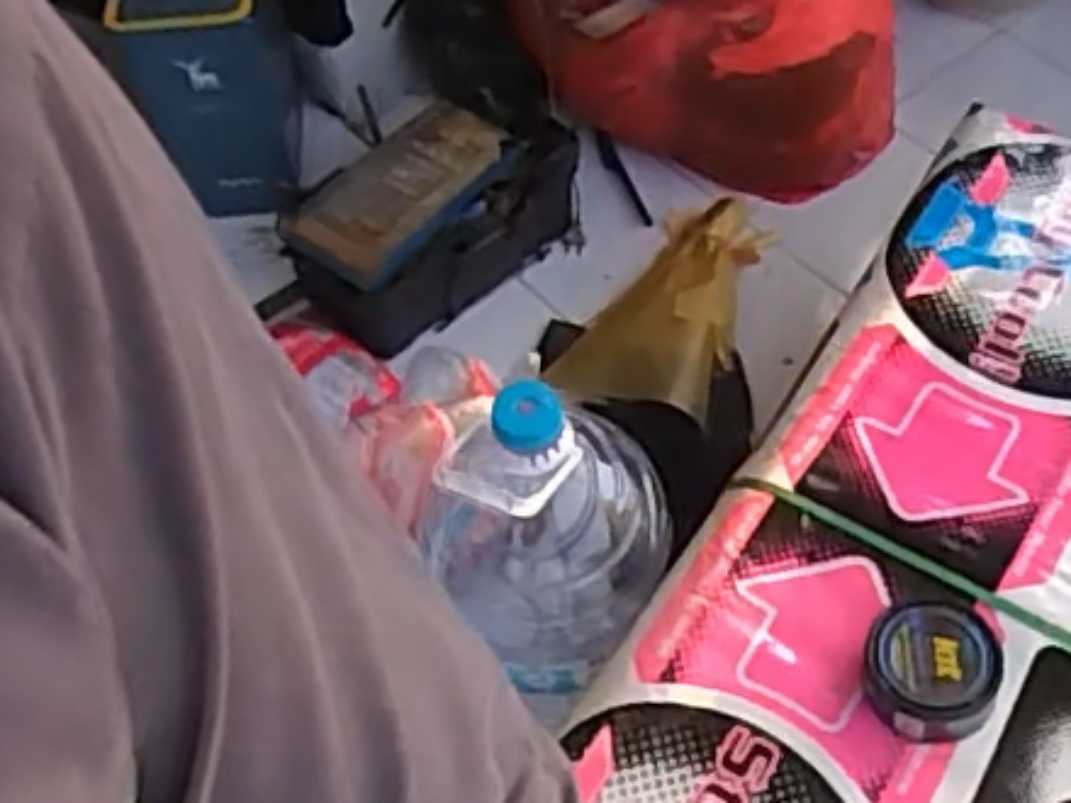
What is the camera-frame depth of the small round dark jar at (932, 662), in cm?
112.6
